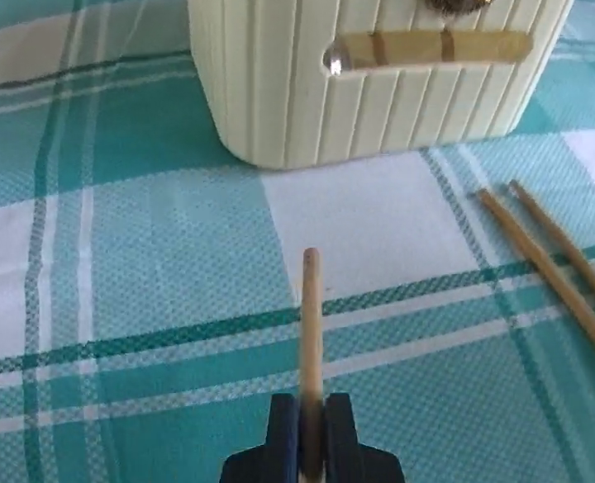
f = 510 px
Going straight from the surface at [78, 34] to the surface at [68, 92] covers 6cm.
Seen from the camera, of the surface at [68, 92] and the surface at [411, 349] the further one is the surface at [68, 92].
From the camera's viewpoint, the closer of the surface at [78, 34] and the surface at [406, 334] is the surface at [406, 334].
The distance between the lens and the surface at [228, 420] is 15cm.
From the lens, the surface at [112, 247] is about 19cm away.
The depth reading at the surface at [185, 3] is 30cm.
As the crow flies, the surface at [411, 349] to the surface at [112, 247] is 12cm.
